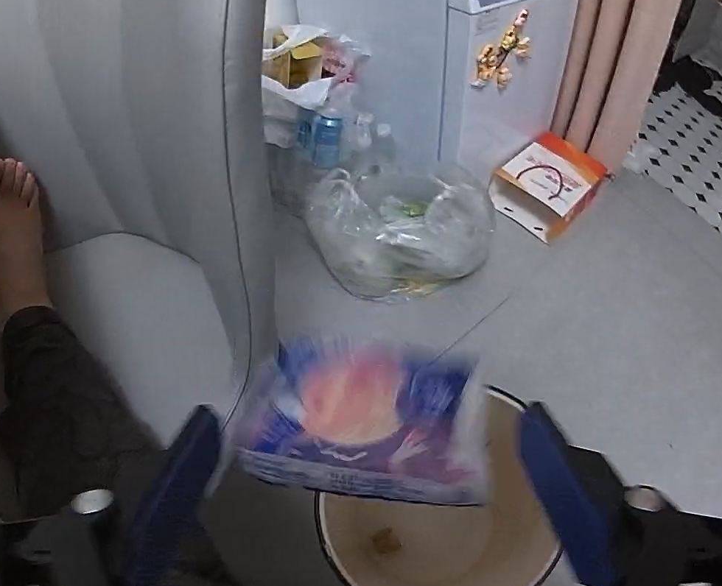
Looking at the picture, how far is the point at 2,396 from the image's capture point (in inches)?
15.69

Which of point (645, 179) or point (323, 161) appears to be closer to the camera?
point (323, 161)

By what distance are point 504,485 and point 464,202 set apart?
19.07 inches

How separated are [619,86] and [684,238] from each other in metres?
0.476

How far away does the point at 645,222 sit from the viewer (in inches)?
42.23

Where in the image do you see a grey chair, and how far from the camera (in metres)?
[132,114], 0.395 metres

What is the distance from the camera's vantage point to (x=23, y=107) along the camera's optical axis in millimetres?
396

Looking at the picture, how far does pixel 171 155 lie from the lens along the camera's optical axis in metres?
0.383

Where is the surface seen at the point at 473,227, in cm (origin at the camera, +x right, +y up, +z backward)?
(20.5, 11.9, -80.5)

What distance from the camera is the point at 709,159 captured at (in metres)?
1.241

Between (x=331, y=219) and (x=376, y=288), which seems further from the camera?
(x=376, y=288)

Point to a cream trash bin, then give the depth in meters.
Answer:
[516, 585], 0.344 meters

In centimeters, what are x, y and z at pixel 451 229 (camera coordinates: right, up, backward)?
(16.5, 11.7, -81.5)

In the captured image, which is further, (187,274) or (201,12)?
(187,274)

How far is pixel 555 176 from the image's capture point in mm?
1026

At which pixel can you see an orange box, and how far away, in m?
(552, 184), 1.011 m

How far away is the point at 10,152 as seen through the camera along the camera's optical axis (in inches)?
16.81

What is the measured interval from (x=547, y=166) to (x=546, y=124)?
0.534 ft

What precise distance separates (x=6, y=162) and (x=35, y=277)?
14.8 centimetres

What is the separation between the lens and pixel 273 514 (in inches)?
29.25
